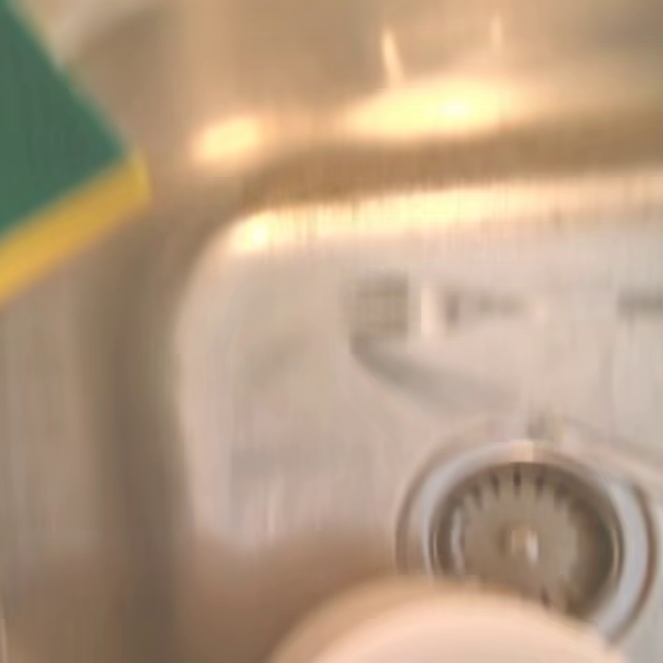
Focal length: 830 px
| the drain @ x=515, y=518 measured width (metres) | 0.06 |
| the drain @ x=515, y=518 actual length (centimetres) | 11 |
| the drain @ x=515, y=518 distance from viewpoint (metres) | 0.37 |
